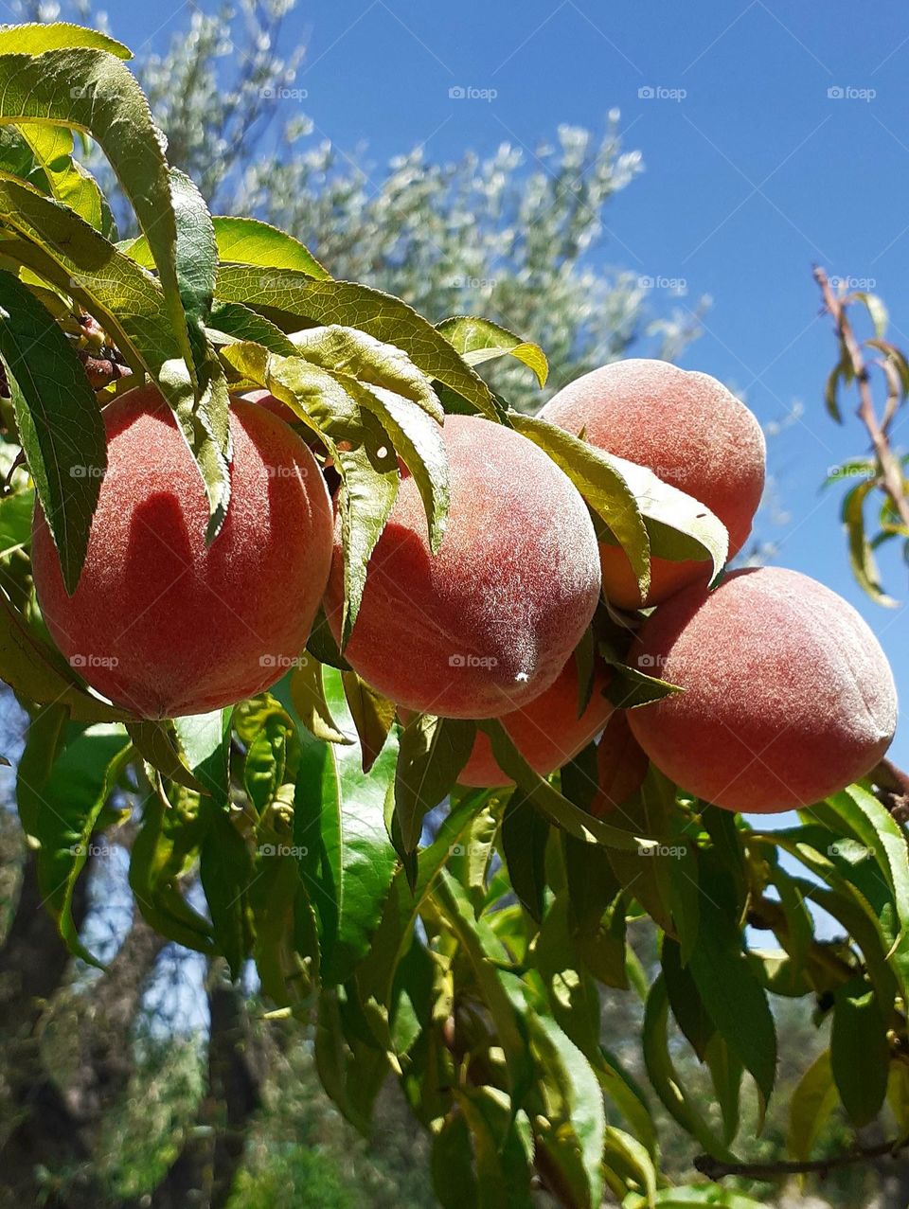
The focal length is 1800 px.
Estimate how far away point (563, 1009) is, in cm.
63.2
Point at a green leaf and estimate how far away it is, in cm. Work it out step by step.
Position in the image: (345, 841)
Endpoints: (332, 668), (347, 976)
Size in pixels = √((347 - 332)² + (976 - 668)²) = 308 px
Actual size ≈ 9.4 cm
Depth = focal length · actual size / size in pixels = 1800 · 9.4 / 308 = 54.9 cm
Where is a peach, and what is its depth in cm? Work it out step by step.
Position in the image: (180, 583)
Endpoints: (120, 703), (267, 411)
Size in pixels = √((267 - 120)² + (703 - 411)²) = 327 px
Actual size ≈ 6.7 cm
Depth = focal length · actual size / size in pixels = 1800 · 6.7 / 327 = 36.9 cm
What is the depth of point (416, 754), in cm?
42.2
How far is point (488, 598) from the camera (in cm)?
37.7
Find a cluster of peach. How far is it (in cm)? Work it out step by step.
Position in the image: (486, 596)
Endpoints: (39, 529), (885, 663)
Size in pixels = √((885 - 39)² + (663 - 529)²) = 857 px
Actual size ≈ 18.4 cm
Depth = focal length · actual size / size in pixels = 1800 · 18.4 / 857 = 38.6 cm
